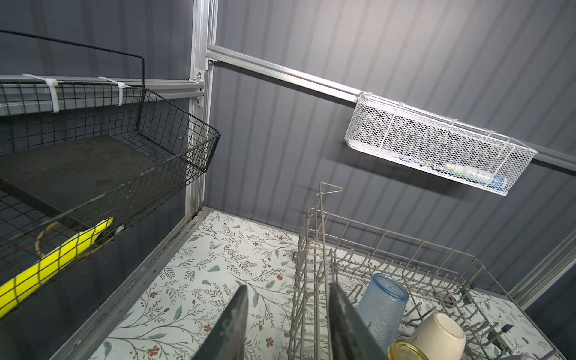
Prompt: What is the distance between the camera and pixel (x=412, y=31)? Give it in centimeters. Tell me briefly.
Response: I'd estimate 48 cm.

Prompt: What is the distance between the camera and pixel (x=484, y=133)? Give it in centimeters. Tell me briefly.
Response: I'd estimate 52 cm.

Prompt: What is the distance between the camera and pixel (x=132, y=263)? Give it in centimeters. Tell me briefly.
Response: I'd estimate 50 cm.

